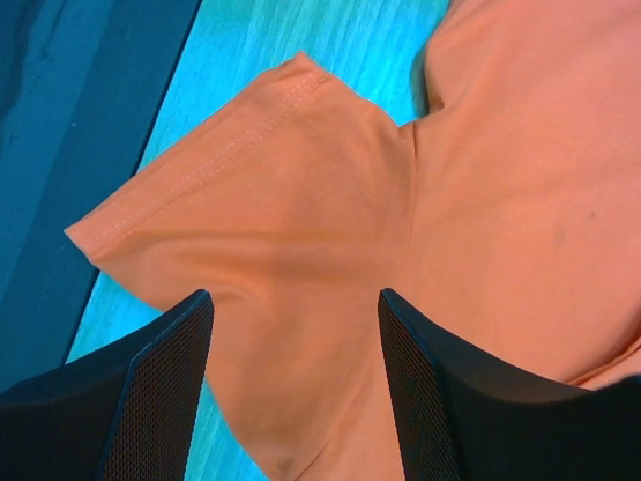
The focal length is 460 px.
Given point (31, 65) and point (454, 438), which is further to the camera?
point (31, 65)

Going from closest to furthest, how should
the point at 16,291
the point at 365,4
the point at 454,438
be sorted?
the point at 454,438 → the point at 16,291 → the point at 365,4

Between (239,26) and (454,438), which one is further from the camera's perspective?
(239,26)

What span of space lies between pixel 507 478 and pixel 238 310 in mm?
189

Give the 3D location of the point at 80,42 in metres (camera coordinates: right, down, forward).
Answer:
(-0.123, -0.102, 0.229)

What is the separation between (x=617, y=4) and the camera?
263mm

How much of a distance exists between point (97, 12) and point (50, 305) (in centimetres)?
15.2

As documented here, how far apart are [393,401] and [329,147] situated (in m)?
0.148

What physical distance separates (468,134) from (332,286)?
0.111m

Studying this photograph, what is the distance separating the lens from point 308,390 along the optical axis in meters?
0.241

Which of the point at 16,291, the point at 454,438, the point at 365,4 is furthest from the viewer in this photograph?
the point at 365,4

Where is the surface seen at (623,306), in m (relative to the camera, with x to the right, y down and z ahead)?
(0.173, 0.038, 0.262)

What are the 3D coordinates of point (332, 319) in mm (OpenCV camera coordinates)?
(6, 42, 243)

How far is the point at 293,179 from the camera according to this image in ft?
0.790

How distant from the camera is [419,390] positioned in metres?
0.097

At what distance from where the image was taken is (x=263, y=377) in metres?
0.238

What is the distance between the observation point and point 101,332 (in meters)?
0.230

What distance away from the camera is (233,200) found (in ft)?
0.777

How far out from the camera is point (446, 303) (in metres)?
0.251

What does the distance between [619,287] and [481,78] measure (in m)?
0.143

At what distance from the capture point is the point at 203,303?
0.140m

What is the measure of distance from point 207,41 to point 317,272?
135 millimetres

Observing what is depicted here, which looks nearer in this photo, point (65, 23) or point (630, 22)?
point (65, 23)
